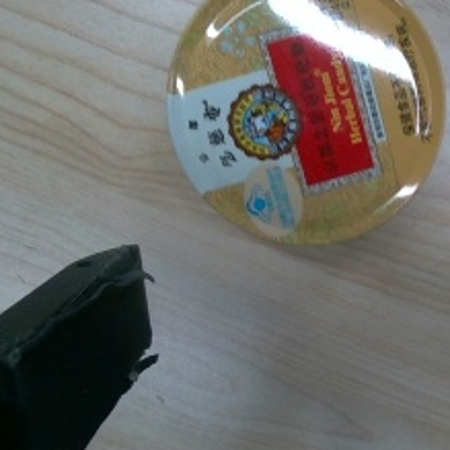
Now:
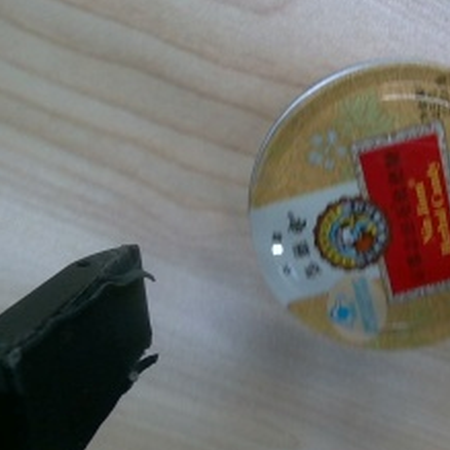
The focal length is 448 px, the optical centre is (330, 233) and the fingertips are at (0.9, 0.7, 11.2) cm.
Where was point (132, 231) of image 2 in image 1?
[68, 149]
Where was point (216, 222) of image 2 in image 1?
[149, 141]
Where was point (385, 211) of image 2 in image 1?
[294, 100]
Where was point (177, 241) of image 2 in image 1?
[112, 160]
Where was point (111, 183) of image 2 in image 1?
[49, 103]
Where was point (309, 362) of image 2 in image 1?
[236, 290]
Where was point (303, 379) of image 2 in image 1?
[236, 310]
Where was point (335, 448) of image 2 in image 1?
[273, 392]
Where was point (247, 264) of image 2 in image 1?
[177, 185]
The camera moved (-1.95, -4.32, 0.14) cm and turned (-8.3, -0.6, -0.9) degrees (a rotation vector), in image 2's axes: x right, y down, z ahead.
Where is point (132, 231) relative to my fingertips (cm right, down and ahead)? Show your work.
Same point in image 1: (68, 149)
Lens distortion: small
With the camera's turn undone = (68, 149) rotated by (8.3, 0.6, 0.9) degrees = (66, 76)
Parallax in y = 76 - 231 = -155 px
Pixels from centre = 76 - 233 = -157 px
Depth = (focal length × move down - pixels from centre × move ahead) / parallax = (448 × (-4.32) - (-157) × 0.14) / (-155) = (-1935.36 - (-21.98)) / (-155) = -1913.38 / (-155) = 12.3 cm
Right of the camera = (x - centre x) × depth / focal length = (132 - 330) × 12.3 / 448 = -5.4 cm
Down from the camera = (y - centre y) × depth / focal length = (231 - 233) × 12.3 / 448 = -0.1 cm
From the fingertips = (right, down, depth) - fingertips = (-5.4, -0.1, 12.3) - (0.9, 0.7, 11.2) = (-6.3, -0.8, 1.1) cm
Between the fingers? no
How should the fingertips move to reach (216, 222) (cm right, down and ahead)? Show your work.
Same point in image 1: (149, 141)
Lens distortion: small
With the camera's turn undone = (149, 141) rotated by (8.3, 0.6, 0.9) degrees = (149, 68)
Parallax in y = 68 - 222 = -154 px
Pixels from centre = 68 - 233 = -165 px
Depth = (focal length × move down - pixels from centre × move ahead) / parallax = (448 × (-4.32) - (-165) × 0.14) / (-154) = (-1935.36 - (-23.1)) / (-154) = -1912.26 / (-154) = 12.4 cm
Right of the camera = (x - centre x) × depth / focal length = (216 - 330) × 12.4 / 448 = -3.2 cm
Down from the camera = (y - centre y) × depth / focal length = (222 - 233) × 12.4 / 448 = -0.3 cm
From the fingertips = (right, down, depth) - fingertips = (-3.2, -0.3, 12.4) - (0.9, 0.7, 11.2) = (-4.1, -1.0, 1.2) cm
Between the fingers? no
